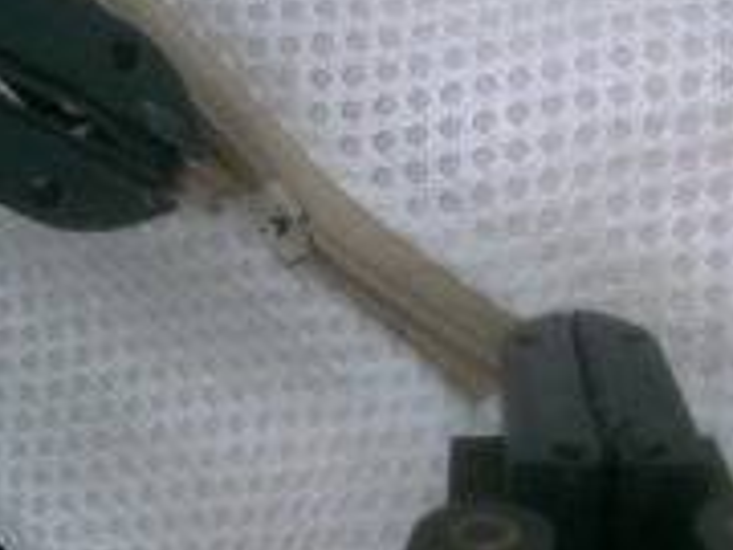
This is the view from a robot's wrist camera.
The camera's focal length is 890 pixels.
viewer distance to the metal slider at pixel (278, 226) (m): 0.115
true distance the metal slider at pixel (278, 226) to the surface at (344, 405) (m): 0.024
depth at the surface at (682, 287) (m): 0.102
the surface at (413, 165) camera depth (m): 0.113
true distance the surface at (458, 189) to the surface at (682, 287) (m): 0.030
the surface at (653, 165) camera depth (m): 0.105
